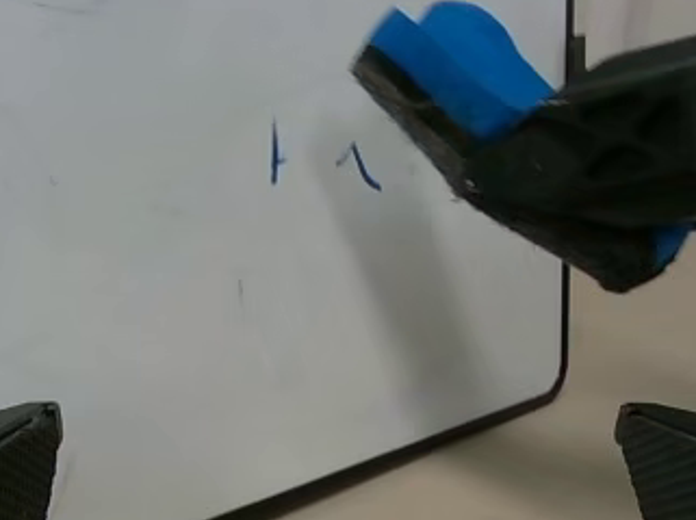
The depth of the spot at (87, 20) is 14.9 cm.
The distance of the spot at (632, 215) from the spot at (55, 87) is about 9.7 cm.
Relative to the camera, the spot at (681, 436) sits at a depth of 9.3 cm.
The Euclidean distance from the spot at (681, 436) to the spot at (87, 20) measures 11.5 cm.
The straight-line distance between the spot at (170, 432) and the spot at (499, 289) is 11.6 cm.
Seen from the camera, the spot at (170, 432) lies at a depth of 16.5 cm.
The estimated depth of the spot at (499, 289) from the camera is 24.8 cm.
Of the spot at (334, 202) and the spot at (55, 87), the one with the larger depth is the spot at (334, 202).
